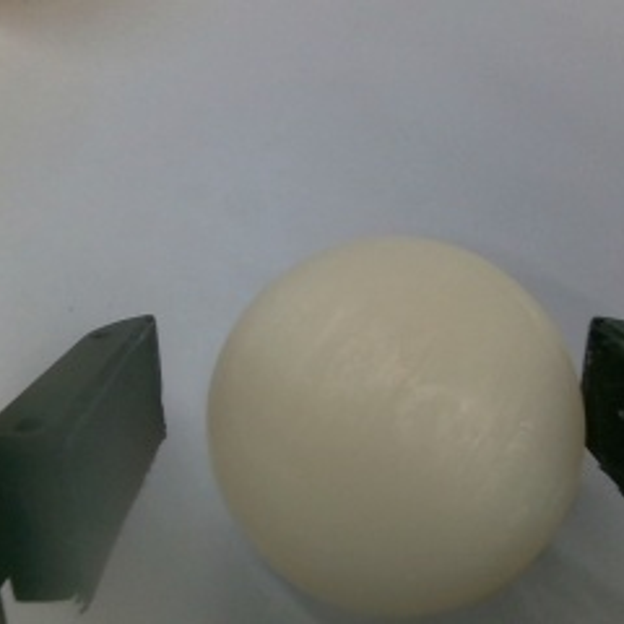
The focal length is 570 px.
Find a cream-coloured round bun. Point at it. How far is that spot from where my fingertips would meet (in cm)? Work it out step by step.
Where the fingertips would meet: at (366, 344), depth ≈ 11.2 cm
Cream-coloured round bun: at (396, 404), depth ≈ 9.1 cm
Ahead = object depth − fingertip depth = 9.1 − 11.2 = -2.1 cm
Right of the fingertips ≈ 0.3 cm
Down from the fingertips ≈ 0.8 cm
Total distance = √(ahead² + right² + down²) = √((-2.1)² + 0.3² + 0.8²) = 2.3 cm
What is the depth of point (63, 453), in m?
0.06
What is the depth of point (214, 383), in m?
0.10
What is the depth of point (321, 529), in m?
0.09
